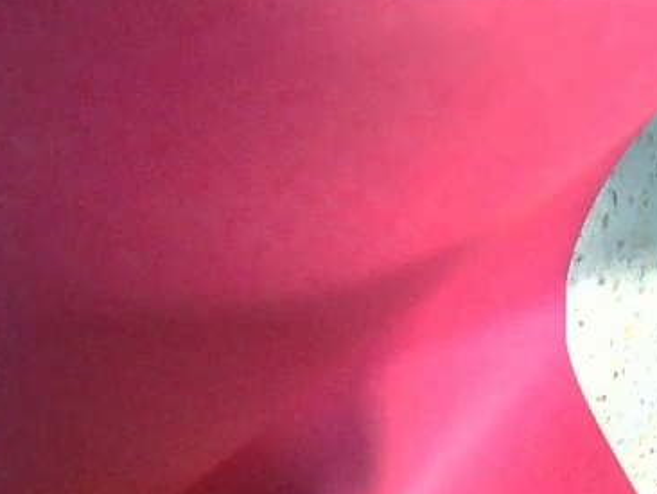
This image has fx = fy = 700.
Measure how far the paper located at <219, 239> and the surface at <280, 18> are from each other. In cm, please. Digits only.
2

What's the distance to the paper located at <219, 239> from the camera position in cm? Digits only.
7

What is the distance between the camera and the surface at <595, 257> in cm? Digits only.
12

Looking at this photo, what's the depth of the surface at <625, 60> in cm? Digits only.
11

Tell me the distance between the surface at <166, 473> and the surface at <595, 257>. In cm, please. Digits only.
8

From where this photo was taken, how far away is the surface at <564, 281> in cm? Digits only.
11

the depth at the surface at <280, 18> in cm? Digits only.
7

